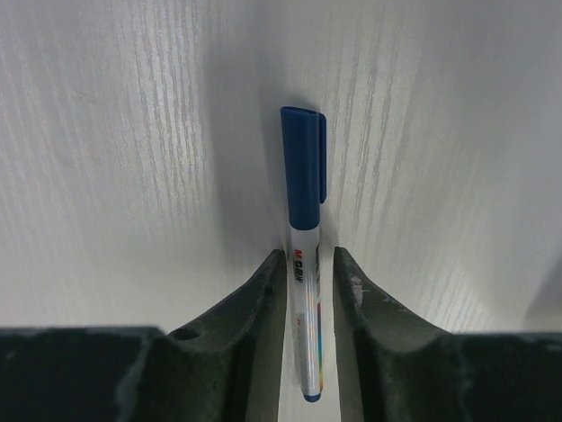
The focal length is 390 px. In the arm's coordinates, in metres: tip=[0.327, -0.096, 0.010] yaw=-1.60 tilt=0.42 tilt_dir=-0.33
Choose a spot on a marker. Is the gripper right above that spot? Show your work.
Marker: at (303, 122)
Where the gripper would land: (308, 255)
Gap right in the picture ≈ -0.003 m
Gap up in the picture ≈ 0.054 m
Picture right, in the arm's axes = (cos(yaw), sin(yaw)) = (cos(-1.60), sin(-1.60)) = (-0.029, -1.000)
Picture up, in the arm's axes = (-sin(yaw), cos(yaw)) = (1.000, -0.029)
Move = gap right × picture right + gap up × picture up = -0.003 × (-0.029, -1.000) + 0.054 × (1.000, -0.029) = (0.054, 0.001) m
Target = tip + move = (0.327, -0.096) + (0.054, 0.001) = (0.381, -0.095) m
Length of the move = √(0.054² + 0.001²) = 0.054 m
Lined up (within 0.02 m)? 0.054 ≥ 0.02, so no
